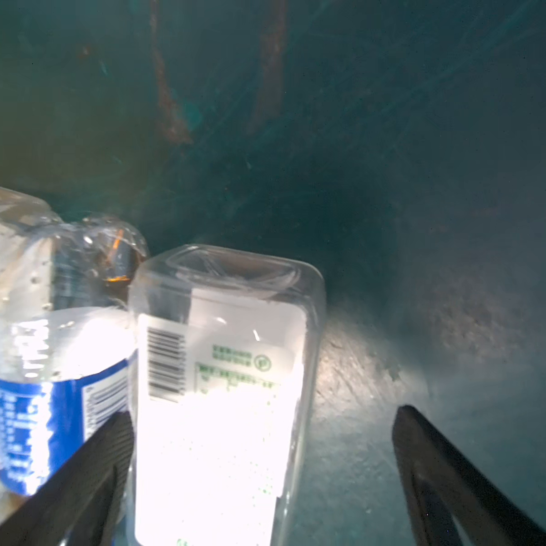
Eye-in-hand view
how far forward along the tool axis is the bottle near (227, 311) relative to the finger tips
That'd be 1.4 centimetres.
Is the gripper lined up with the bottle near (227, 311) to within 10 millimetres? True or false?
False
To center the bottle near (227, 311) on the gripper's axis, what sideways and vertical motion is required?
Shift 0.7 centimetres to the left and 3.0 centimetres up.
